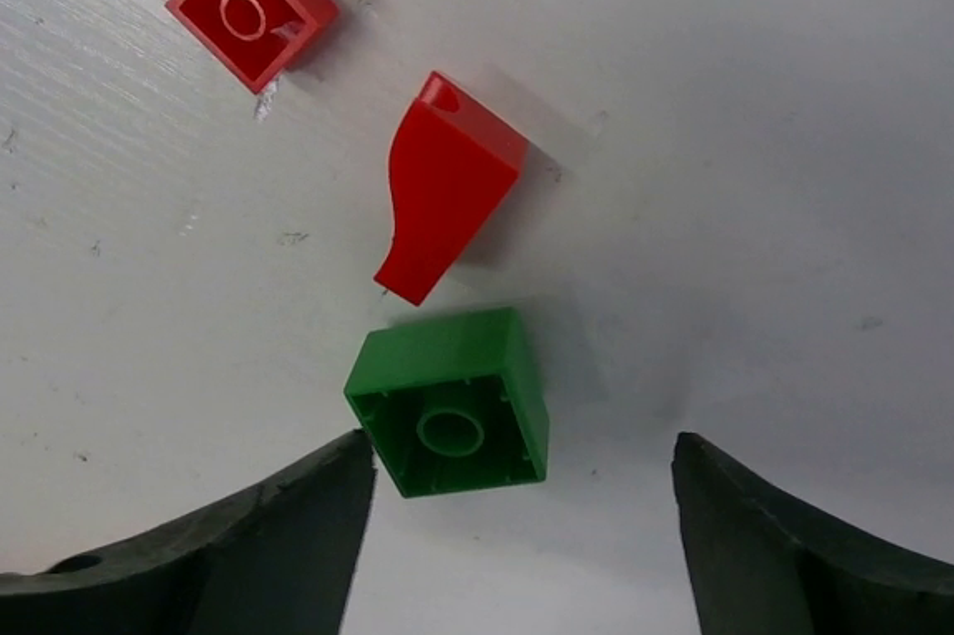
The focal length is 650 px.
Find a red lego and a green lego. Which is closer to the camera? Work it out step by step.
Red lego: at (455, 151), depth ≈ 10.0 cm
Green lego: at (443, 392), depth ≈ 12.4 cm
Compare the depths: 10.0 < 12.4
Closer: red lego
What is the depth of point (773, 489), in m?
0.105
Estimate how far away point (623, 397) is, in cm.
14.9
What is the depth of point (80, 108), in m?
0.112
